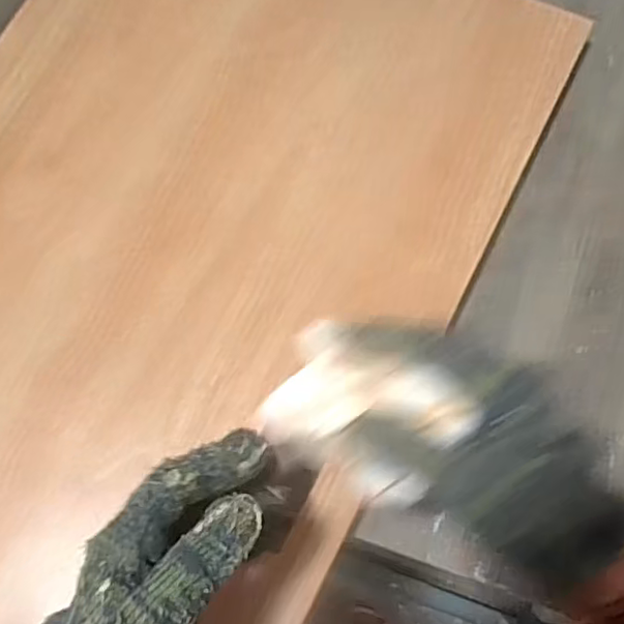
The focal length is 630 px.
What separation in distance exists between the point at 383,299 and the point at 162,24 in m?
0.266

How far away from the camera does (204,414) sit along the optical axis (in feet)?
1.276

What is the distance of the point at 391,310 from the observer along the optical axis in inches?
16.69

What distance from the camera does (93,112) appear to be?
47.7 centimetres

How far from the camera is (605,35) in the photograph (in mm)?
542

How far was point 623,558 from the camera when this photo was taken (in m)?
0.268

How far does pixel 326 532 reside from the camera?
36.0 cm

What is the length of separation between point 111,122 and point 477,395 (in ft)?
1.106

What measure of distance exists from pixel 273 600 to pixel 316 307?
0.612 ft

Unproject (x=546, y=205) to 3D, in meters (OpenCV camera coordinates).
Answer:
(0.164, -0.067, 0.489)

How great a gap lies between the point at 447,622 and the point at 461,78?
38.50 inches

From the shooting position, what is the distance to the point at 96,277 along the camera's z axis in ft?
1.391

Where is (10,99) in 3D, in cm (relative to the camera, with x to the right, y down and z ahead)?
(-21.7, -14.3, 47.6)

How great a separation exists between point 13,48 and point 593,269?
44.5 cm

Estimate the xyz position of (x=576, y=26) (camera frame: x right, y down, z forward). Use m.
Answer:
(0.184, -0.191, 0.517)

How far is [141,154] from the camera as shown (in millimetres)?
464

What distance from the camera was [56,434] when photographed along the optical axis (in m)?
0.378

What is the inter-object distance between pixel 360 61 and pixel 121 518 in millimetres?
373
